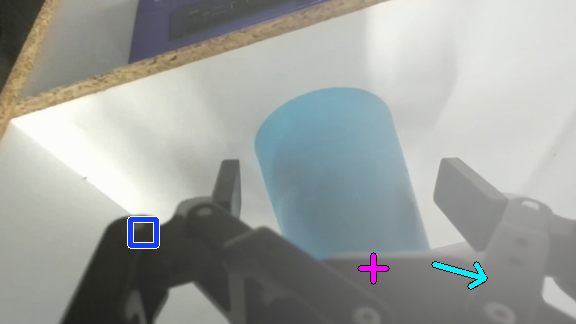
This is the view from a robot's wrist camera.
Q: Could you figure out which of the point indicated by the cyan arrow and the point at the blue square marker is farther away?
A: The point at the blue square marker is further.
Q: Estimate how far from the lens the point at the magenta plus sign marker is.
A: Approximately 9.0cm.
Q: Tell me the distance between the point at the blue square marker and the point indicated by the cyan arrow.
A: About 8.6cm.
